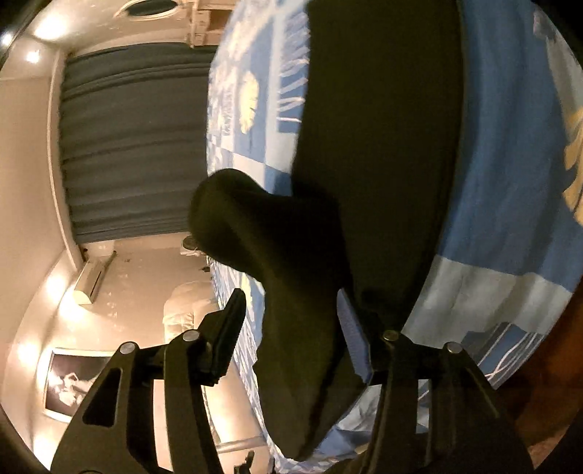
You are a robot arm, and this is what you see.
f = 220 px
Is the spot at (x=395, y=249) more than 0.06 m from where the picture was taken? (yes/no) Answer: Yes.
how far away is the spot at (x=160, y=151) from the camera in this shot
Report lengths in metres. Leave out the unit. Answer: 2.42
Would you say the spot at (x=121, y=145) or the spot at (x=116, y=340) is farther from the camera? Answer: spot at (x=121, y=145)
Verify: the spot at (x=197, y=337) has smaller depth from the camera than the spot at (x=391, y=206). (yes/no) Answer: Yes.
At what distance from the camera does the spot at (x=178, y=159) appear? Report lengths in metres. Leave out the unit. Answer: 2.56
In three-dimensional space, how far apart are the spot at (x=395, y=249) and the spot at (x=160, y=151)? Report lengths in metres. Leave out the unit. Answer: 3.10
